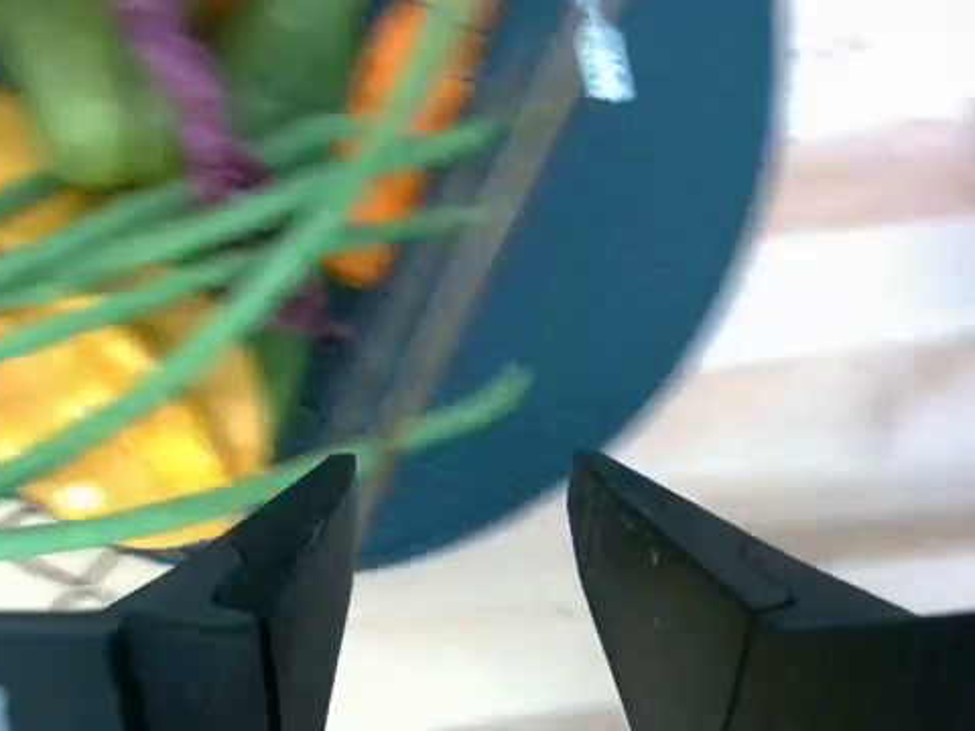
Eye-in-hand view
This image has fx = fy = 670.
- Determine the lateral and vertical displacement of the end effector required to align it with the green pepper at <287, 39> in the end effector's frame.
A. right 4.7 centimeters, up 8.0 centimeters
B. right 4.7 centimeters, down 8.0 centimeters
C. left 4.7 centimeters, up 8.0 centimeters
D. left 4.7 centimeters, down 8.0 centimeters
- C. left 4.7 centimeters, up 8.0 centimeters
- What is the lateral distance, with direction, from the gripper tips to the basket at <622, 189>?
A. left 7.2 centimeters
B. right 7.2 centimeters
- B. right 7.2 centimeters
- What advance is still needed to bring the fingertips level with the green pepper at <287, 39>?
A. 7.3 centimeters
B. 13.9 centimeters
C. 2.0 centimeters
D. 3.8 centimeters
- B. 13.9 centimeters
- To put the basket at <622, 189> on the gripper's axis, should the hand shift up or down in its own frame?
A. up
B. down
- A. up
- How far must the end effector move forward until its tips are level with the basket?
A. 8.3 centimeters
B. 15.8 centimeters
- B. 15.8 centimeters
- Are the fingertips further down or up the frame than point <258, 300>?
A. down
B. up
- A. down
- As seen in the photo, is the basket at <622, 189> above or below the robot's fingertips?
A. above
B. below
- A. above
